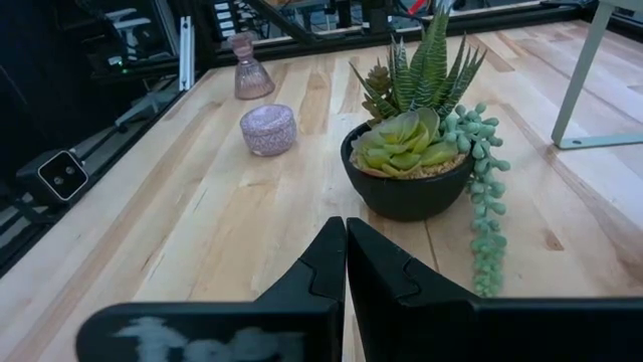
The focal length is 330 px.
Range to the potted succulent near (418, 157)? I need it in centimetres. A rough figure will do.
The potted succulent near (418, 157) sits about 22 cm away.
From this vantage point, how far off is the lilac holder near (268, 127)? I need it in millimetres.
Maybe 350 mm.
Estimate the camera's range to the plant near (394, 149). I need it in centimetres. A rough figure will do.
22 cm.
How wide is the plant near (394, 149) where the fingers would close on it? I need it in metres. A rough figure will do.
Just about 0.06 m.
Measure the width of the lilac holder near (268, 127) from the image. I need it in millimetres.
I'd estimate 59 mm.
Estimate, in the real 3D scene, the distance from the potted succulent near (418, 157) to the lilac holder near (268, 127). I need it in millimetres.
Best guess: 184 mm.
